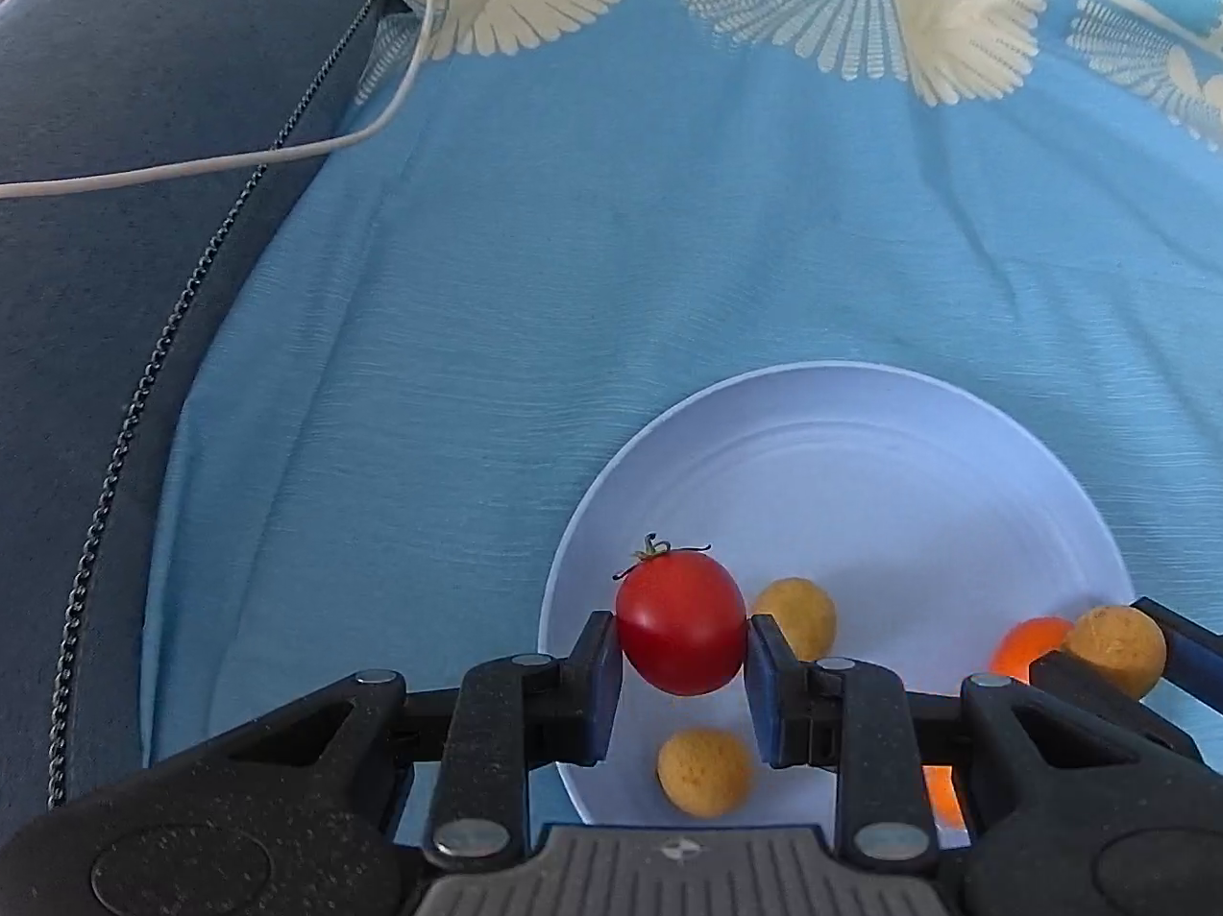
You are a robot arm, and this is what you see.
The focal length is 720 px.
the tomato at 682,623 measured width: 2.6 centimetres
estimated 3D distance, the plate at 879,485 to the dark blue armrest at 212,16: 33.9 centimetres
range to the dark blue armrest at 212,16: 21.5 centimetres
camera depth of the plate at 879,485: 23.9 centimetres
